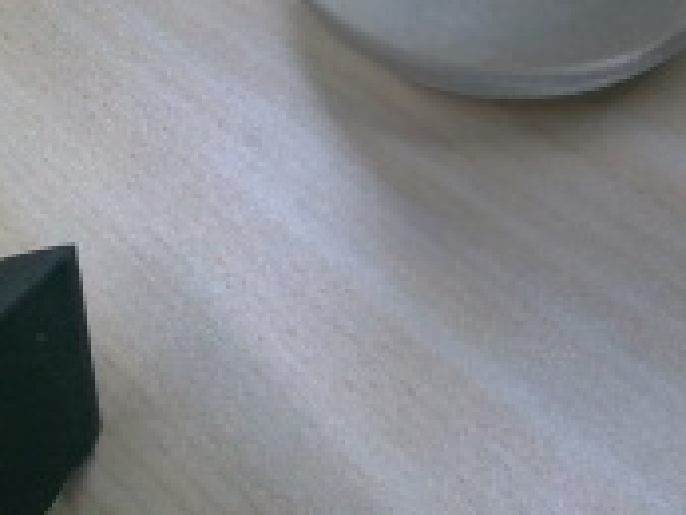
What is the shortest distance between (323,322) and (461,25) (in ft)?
0.164

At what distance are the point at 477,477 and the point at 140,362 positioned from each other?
2.08 inches

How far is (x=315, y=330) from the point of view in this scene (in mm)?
134

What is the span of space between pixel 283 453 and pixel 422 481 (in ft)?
0.066

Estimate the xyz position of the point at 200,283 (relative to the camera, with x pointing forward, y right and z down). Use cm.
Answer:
(13.9, -2.2, 0.4)

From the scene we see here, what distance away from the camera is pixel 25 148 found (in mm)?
152

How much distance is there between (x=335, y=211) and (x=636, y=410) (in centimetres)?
5.6

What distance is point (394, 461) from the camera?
4.87 inches

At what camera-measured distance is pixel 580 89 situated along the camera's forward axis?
0.138 metres

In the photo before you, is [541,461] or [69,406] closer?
[69,406]

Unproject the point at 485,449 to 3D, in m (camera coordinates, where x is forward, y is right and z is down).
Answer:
(0.123, 0.021, 0.028)

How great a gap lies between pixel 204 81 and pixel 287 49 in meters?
0.016

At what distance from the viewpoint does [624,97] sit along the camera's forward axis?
147 mm

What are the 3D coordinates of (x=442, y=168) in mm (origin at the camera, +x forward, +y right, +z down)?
(144, 17, -15)

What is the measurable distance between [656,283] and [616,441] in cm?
2.7

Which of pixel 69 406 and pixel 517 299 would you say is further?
pixel 517 299

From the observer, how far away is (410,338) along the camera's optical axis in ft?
0.432

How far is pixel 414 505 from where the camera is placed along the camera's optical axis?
12.1cm

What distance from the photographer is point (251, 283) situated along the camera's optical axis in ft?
0.453

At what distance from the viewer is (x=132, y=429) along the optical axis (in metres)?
0.129
